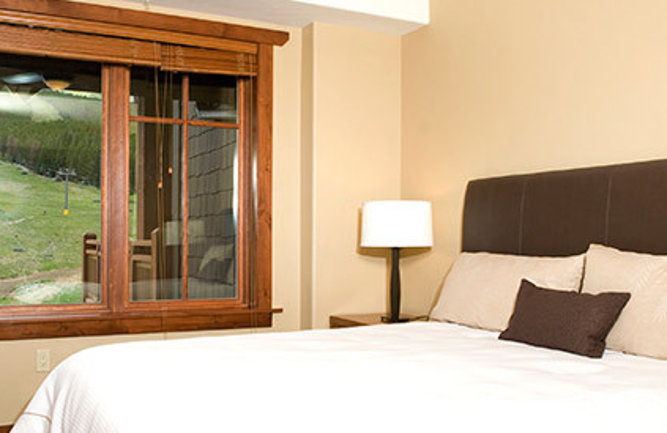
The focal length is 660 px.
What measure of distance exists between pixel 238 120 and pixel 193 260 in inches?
36.6

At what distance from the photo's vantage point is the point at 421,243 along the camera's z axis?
12.5 ft

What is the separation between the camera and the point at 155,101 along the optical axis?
155 inches

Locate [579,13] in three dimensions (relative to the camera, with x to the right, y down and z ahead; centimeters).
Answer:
(115, -95, 320)

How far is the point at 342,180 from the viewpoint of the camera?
14.0ft

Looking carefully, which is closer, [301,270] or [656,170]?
[656,170]

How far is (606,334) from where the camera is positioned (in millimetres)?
2397

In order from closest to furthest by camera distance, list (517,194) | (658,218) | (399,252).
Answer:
(658,218) → (517,194) → (399,252)

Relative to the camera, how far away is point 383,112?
4433 mm

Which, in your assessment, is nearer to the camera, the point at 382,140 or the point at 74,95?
the point at 74,95

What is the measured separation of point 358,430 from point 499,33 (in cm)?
283

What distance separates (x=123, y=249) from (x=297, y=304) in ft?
3.75

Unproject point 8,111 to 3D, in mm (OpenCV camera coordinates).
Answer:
(-1781, -576, 3592)

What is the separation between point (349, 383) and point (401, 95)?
2.98 meters

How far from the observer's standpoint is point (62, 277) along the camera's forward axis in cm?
369

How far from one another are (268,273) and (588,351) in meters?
2.20

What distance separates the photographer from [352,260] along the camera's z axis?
14.0 feet

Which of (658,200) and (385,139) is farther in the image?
(385,139)

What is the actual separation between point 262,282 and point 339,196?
74 centimetres

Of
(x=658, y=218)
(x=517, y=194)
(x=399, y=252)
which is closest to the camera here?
(x=658, y=218)

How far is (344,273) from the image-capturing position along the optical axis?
14.0 ft

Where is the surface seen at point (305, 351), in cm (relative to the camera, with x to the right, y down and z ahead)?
(-11, 49, 239)

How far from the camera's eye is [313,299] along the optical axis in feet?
13.6
